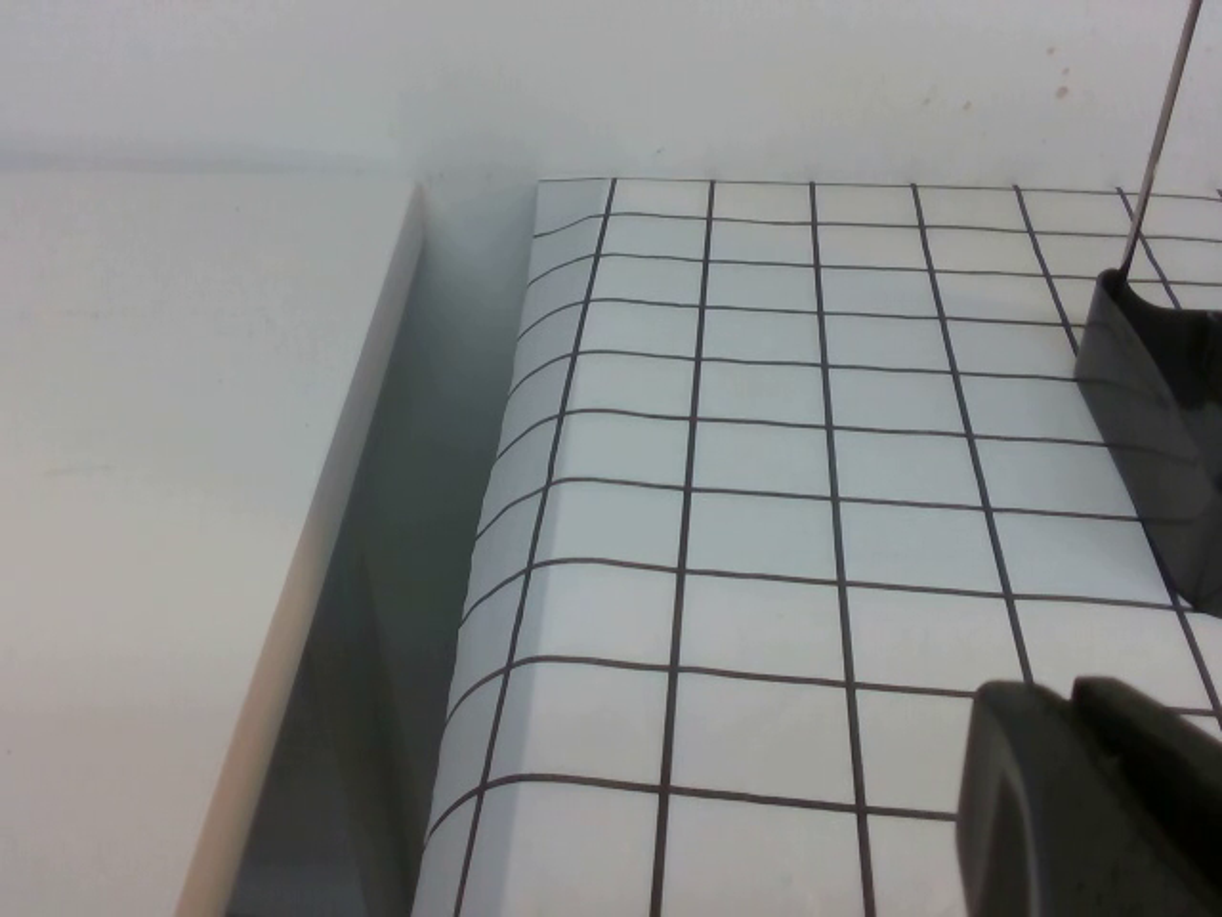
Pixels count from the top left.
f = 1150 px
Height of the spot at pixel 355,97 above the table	3.8 centimetres
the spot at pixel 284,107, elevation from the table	3.2 centimetres
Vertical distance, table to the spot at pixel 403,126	2.4 centimetres
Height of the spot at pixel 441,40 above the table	6.5 centimetres
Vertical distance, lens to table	24.6 centimetres
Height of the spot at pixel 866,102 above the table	3.9 centimetres
